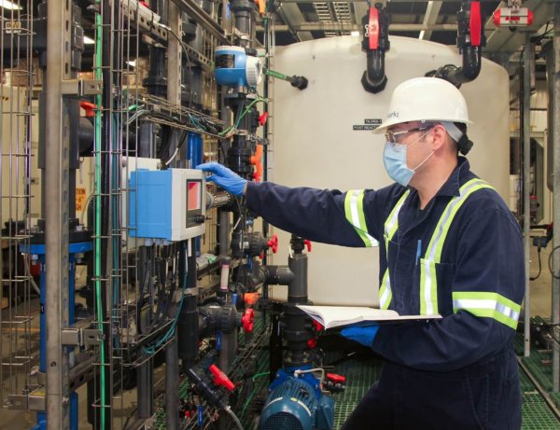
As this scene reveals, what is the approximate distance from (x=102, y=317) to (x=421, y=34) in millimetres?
5283

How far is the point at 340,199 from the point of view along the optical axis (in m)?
2.41

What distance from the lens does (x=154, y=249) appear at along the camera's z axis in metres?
2.12

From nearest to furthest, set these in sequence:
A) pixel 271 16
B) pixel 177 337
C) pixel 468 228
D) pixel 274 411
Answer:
1. pixel 468 228
2. pixel 177 337
3. pixel 274 411
4. pixel 271 16

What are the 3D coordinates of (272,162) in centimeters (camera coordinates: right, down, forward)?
(-6, -38, 419)

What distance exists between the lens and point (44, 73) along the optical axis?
5.83 ft

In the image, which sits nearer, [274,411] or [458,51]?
[274,411]

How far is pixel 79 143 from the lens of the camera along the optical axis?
1.76m

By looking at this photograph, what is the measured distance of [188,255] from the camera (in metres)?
2.31

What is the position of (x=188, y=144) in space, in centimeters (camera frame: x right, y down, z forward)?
(-40, -31, 252)

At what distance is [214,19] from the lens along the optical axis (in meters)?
2.90

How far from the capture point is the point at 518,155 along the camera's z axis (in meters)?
5.76

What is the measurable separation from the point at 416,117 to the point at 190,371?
1.37 metres

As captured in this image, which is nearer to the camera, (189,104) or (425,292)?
(425,292)

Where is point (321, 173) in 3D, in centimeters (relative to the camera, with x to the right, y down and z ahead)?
(30, -31, 425)

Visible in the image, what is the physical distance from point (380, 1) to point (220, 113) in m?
1.84

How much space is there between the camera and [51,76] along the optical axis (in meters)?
1.63

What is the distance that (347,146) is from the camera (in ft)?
13.8

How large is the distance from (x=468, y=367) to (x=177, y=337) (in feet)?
3.71

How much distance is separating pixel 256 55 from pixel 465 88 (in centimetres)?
195

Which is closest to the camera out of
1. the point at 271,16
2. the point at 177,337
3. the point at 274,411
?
the point at 177,337

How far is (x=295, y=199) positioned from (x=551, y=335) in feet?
8.29

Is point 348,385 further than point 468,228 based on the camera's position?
Yes
